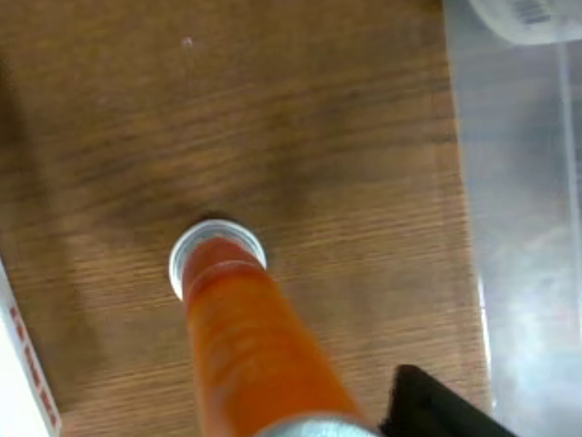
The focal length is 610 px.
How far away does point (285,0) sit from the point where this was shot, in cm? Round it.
21 cm.

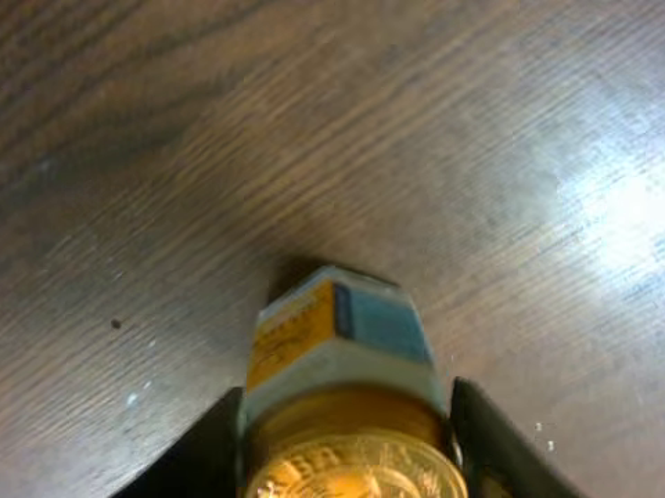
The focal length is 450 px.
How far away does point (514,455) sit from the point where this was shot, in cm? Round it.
7 cm.

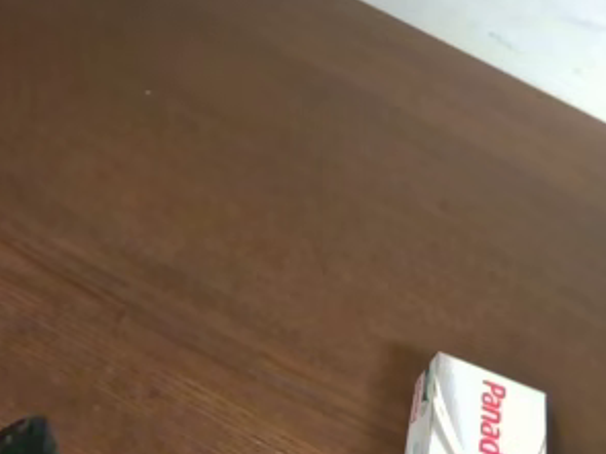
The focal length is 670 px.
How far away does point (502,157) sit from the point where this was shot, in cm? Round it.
47 cm.

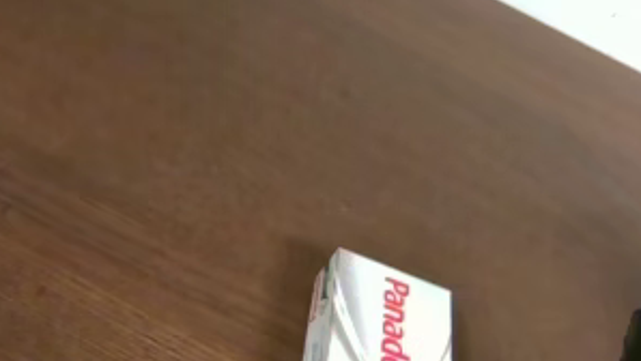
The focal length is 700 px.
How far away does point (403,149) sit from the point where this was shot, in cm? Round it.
40 cm.

